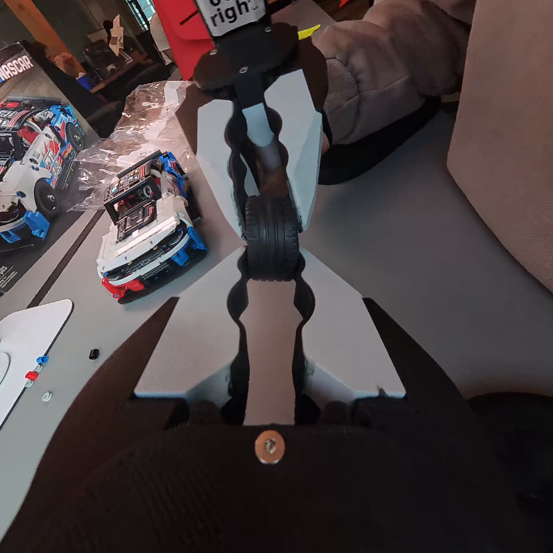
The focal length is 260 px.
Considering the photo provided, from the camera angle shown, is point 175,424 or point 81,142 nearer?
point 175,424

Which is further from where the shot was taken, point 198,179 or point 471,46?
point 198,179

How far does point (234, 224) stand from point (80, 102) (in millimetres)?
1421

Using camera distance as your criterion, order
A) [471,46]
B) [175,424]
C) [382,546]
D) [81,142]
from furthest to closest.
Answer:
[81,142], [471,46], [175,424], [382,546]

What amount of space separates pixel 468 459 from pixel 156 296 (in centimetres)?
28.4

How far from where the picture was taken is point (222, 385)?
2.71 inches

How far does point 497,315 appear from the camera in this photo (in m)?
0.151

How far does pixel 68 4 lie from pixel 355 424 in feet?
22.917

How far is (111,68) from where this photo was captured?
8.432 ft

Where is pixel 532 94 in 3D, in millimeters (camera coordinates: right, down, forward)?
(136, -97, 138)

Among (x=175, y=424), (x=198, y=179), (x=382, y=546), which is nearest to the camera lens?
(x=382, y=546)

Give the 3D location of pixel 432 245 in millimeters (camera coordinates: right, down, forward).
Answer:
(116, -23, 194)

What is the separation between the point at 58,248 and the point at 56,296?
17.5cm

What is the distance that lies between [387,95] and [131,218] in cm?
30.6

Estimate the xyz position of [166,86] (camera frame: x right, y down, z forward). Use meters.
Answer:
(-0.245, -0.419, 0.552)

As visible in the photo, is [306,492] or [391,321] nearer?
[306,492]

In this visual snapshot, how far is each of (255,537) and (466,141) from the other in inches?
10.03

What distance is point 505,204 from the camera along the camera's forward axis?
0.555 ft

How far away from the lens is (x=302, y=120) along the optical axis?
13.3 centimetres

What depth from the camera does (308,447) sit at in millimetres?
51

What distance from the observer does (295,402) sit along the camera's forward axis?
0.531 feet

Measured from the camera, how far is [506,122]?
0.157m

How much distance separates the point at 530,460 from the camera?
103 mm
